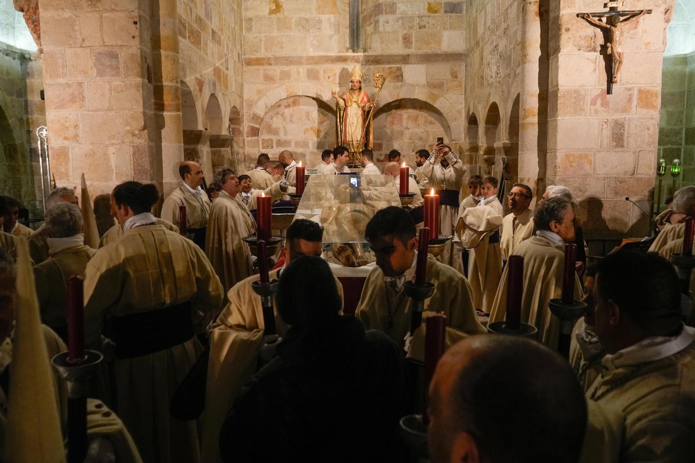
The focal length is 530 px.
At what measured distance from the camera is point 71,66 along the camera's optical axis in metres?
6.06

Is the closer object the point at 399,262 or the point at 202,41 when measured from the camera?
the point at 399,262

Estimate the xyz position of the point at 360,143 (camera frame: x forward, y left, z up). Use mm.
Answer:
(12305, -301, 2028)

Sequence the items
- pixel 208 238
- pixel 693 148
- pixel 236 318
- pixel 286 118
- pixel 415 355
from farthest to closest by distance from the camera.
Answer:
pixel 286 118
pixel 693 148
pixel 208 238
pixel 236 318
pixel 415 355

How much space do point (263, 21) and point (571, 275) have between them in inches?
507

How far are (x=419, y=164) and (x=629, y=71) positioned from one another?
4171 mm

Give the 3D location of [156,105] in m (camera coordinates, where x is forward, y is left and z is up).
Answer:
(6.78, 2.43, 1.60)

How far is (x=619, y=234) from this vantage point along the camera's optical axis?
6.30 meters

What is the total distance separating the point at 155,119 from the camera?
263 inches

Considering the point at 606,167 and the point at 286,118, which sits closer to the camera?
the point at 606,167

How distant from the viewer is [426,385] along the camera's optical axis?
111cm

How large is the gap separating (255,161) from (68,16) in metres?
7.56

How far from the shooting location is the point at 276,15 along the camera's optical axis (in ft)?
42.9

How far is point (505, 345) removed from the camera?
3.18 feet

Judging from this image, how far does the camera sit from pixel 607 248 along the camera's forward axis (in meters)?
6.32

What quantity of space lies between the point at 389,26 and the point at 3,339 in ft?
42.9

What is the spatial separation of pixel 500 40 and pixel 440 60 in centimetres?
363

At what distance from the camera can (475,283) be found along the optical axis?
6.31 m

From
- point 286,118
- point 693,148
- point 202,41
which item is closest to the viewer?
point 202,41

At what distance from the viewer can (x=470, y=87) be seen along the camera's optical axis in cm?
1225

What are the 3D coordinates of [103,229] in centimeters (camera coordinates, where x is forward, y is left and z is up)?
(635, 291, 2)

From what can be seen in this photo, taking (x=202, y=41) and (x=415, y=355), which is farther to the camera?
(x=202, y=41)

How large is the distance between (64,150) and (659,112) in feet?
22.2
